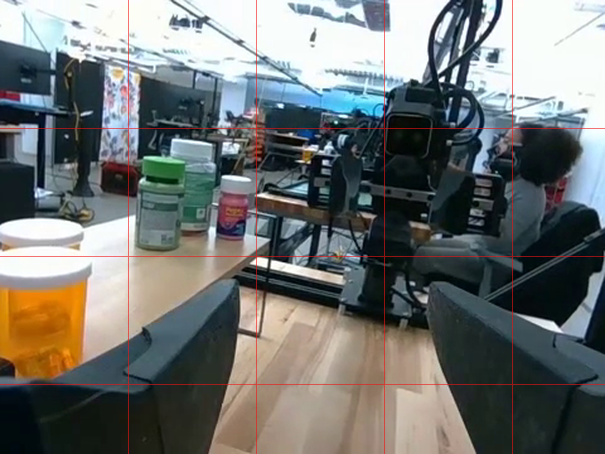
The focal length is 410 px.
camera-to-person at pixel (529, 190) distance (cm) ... 170.5
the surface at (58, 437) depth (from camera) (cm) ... 3.7
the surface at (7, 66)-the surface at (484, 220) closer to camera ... surface at (484, 220)
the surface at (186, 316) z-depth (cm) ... 8.0
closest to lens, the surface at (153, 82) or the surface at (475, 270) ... surface at (475, 270)
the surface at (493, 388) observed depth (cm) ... 7.6
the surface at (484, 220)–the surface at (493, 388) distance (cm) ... 36.3
